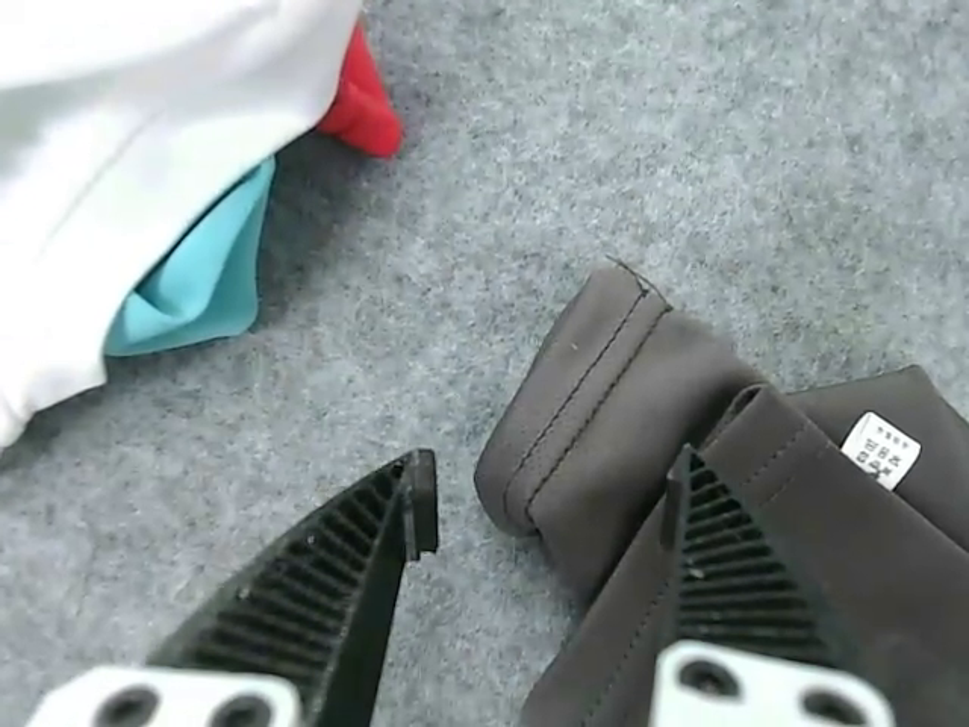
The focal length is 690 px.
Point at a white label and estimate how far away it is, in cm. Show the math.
Location: (875, 446)
Endpoints: (854, 427), (909, 471)
Apparent span = √((909 - 854)² + (471 - 427)²) = 70 px
True span ≈ 1.4 cm
Depth = focal length × true span / apparent span = 690 × 1.4 / 70 = 13.8 cm
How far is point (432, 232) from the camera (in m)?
0.166
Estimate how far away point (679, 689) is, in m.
0.073
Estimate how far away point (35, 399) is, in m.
0.139
